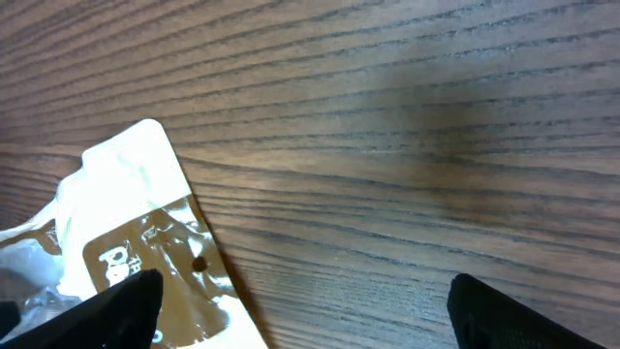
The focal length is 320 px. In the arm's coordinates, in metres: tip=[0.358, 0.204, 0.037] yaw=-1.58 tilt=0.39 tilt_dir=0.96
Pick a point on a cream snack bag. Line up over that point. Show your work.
Cream snack bag: at (119, 226)
Where the gripper would land: (340, 233)
Error right in the picture: about -0.121 m
Error up in the picture: about -0.010 m (as if seen from straight overhead; perspective puts the point's pixel above the landing spot)
Picture right, in the arm's axes = (cos(yaw), sin(yaw)) = (cos(-1.58), sin(-1.58)) = (-0.009, -1.000)
Picture up, in the arm's axes = (-sin(yaw), cos(yaw)) = (1.000, -0.009)
Move = error right * picture right + error up * picture up = -0.121 * (-0.009, -1.000) + (-0.010) * (1.000, -0.009) = (-0.009, 0.121) m
New position = tip + move = (0.358, 0.204) + (-0.009, 0.121) = (0.349, 0.325) m
Distance to move = sqrt((-0.009)^2 + 0.121^2) = 0.121 m
Lined up to begin with (within 0.02 m)? 0.121 >= 0.02, so no
